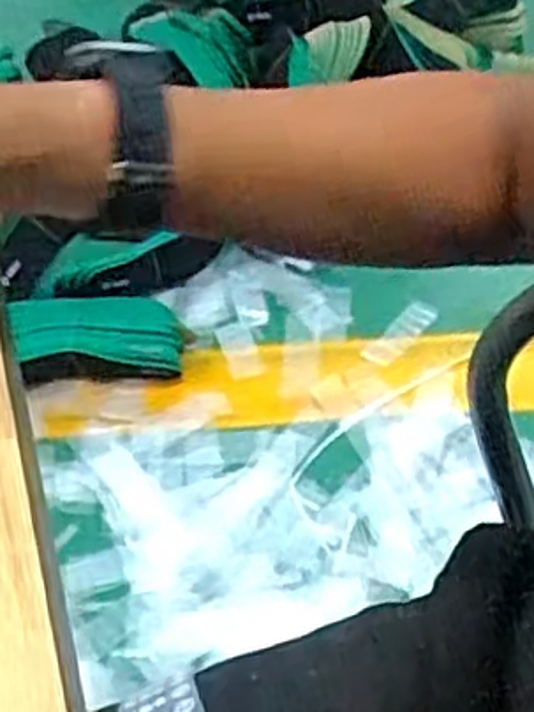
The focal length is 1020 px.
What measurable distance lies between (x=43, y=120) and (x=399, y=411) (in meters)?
0.921

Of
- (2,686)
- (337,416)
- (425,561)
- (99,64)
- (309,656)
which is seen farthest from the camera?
(99,64)

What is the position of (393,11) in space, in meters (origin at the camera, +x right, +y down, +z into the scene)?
(0.189, -0.513, 1.495)

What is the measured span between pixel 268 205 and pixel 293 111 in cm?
3.8

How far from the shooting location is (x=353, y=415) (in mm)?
1235

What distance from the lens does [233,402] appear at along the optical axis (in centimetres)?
125.7

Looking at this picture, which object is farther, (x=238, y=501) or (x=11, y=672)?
(x=238, y=501)

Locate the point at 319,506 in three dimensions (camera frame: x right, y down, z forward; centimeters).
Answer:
(6.1, 17.3, 116.9)

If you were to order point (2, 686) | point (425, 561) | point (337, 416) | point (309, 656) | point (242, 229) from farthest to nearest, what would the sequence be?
point (337, 416)
point (425, 561)
point (309, 656)
point (242, 229)
point (2, 686)

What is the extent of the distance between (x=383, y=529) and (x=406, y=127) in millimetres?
803

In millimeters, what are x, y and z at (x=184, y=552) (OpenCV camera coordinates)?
(-92, 220, 1151)

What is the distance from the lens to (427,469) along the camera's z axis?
3.878 feet

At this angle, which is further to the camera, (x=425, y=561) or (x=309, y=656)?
(x=425, y=561)

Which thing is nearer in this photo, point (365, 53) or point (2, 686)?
point (2, 686)

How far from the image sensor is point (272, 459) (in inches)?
47.58

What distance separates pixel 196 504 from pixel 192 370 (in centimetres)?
19.2

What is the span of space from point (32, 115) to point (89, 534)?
0.888 m

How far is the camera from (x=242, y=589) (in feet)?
3.682

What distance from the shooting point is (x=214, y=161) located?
38.1cm

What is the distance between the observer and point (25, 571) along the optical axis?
0.352m

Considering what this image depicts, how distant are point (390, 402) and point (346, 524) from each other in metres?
0.169

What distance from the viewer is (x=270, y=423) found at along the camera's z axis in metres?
1.242

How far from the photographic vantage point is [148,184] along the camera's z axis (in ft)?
1.233
